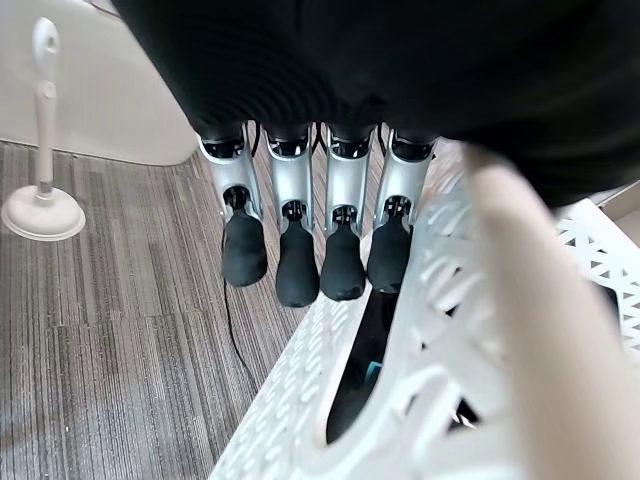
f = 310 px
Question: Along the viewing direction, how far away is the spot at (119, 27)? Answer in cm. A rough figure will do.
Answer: That's 54 centimeters.

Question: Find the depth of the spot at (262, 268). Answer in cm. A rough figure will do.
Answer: The spot at (262, 268) sits about 10 centimeters away.

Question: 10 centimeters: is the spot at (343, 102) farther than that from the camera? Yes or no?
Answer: No

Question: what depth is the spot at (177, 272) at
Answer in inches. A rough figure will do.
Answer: It's 28 inches away.

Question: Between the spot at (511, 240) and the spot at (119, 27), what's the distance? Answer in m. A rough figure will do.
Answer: That's roughly 0.74 meters.

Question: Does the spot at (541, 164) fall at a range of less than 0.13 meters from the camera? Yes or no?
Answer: Yes

